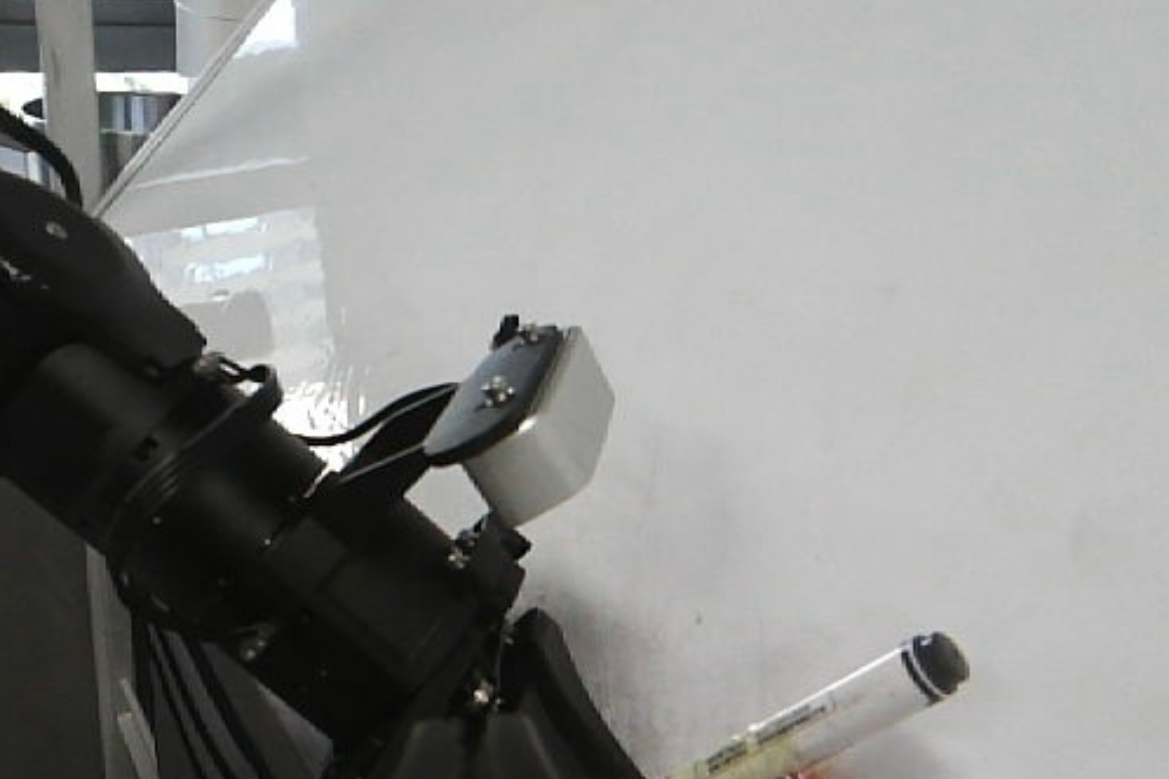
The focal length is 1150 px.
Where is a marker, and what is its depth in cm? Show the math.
Position in the image: (902, 683)
Opposite edges: (779, 714), (807, 765)
Span in pixels = sqrt((807 - 779)^2 + (765 - 714)^2) = 58 px
Physical span: about 1.4 cm
Depth = focal length * physical span / span in pixels = 1150 * 1.4 / 58 = 27.8 cm
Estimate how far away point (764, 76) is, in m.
0.449
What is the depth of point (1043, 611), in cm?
28.8
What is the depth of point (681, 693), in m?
0.348
